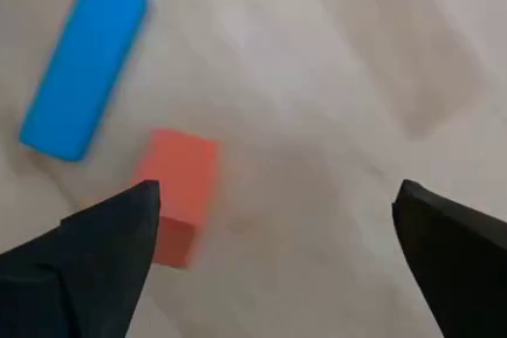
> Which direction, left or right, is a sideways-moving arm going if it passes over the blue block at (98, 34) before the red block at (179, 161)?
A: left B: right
B: right
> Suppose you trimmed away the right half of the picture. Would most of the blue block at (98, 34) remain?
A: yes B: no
A: yes
